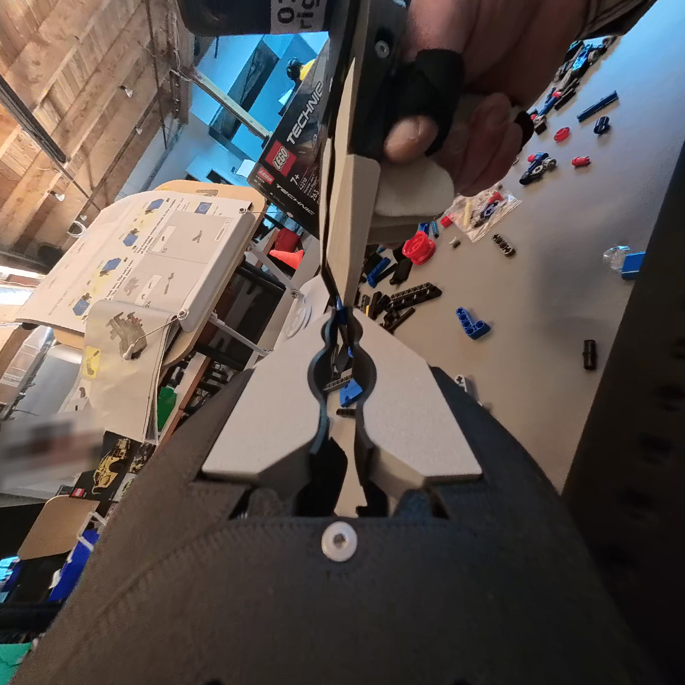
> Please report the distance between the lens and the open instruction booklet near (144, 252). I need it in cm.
Estimated at 45cm.
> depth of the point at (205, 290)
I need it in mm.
Around 395mm.
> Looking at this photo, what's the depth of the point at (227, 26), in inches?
Looks like 6in.
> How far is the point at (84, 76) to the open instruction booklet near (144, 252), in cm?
About 598cm apart.
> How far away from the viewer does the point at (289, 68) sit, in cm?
About 461cm from the camera.
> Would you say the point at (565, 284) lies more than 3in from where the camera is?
Yep.
